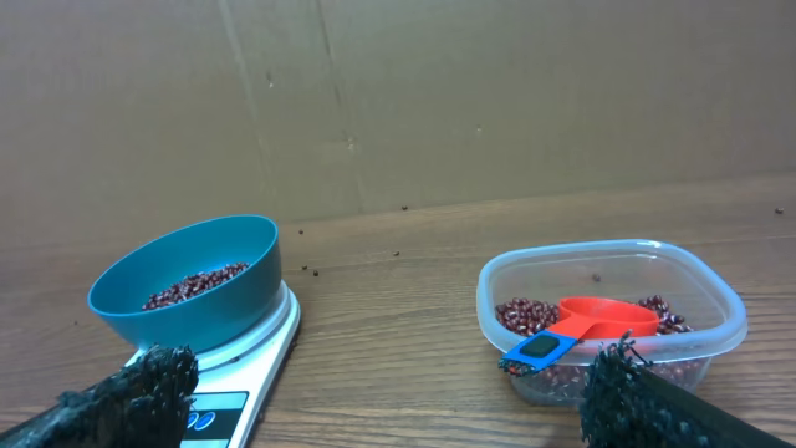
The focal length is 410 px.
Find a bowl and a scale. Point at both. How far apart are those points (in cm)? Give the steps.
Bowl: at (200, 322), depth ~ 31.8 cm
Scale: at (241, 366), depth ~ 34.5 cm
Difference in the image plane ~ 4.9 cm
Depth difference = 34.5 - 31.8 = 2.7 cm
Straight-line distance = sqrt(difference in the image plane**2 + depth difference**2) = sqrt(4.9**2 + 2.7**2) = 5.6 cm
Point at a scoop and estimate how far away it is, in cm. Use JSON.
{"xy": [623, 316], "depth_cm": 28.1}
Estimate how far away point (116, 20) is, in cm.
58.3
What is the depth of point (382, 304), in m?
0.430
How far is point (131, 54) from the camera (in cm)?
60.2
